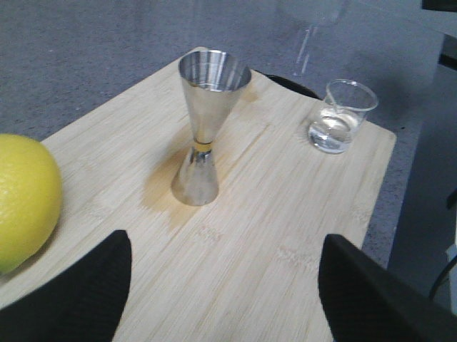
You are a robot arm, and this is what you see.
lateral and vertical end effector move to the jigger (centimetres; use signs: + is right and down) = [-1.5, -0.6]
